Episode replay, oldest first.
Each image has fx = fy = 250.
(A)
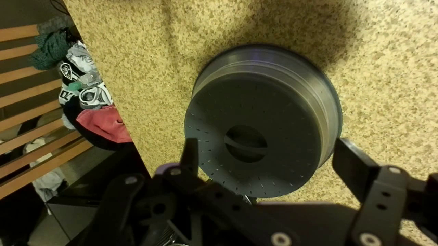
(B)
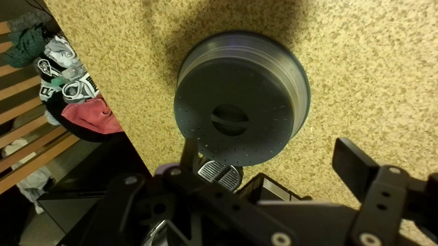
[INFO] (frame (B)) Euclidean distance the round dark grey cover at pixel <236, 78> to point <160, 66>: 0.20 meters
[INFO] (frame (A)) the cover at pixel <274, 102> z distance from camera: 0.32 meters
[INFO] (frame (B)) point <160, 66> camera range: 0.51 meters
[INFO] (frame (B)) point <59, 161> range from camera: 1.13 meters
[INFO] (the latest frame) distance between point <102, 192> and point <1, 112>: 0.42 meters
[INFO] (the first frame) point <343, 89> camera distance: 0.37 meters
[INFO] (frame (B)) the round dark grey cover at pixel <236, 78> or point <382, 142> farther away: point <382, 142>
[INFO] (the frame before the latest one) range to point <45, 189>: 1.49 meters
